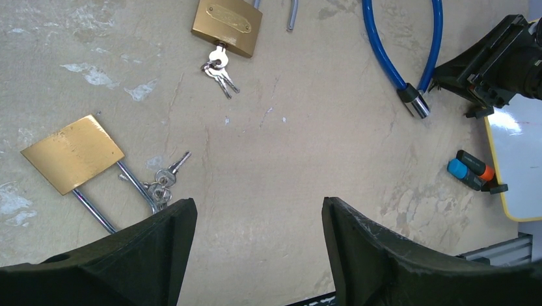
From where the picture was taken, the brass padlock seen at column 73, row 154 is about 0.228 m away.
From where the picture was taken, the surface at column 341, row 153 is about 0.378 m away.
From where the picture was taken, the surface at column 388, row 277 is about 0.071 m away.
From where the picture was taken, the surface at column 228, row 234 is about 0.307 m away.
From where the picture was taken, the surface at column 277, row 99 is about 0.330 m away.
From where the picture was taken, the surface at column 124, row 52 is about 0.256 m away.
